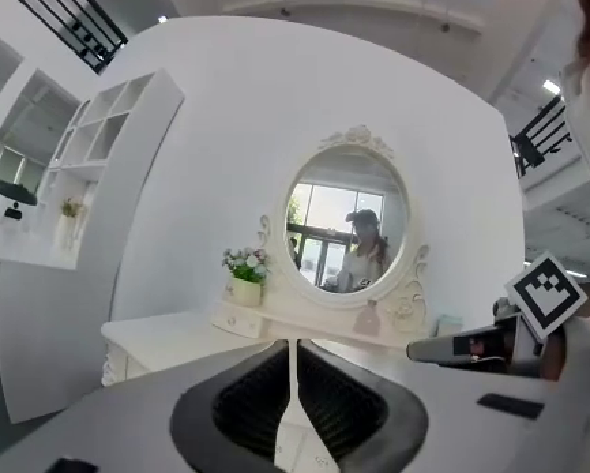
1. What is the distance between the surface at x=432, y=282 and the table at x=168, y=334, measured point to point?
Somewhere around 82.2 centimetres.
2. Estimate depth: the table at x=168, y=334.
About 44.4 centimetres.
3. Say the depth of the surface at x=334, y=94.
Depth: 87.0 centimetres.
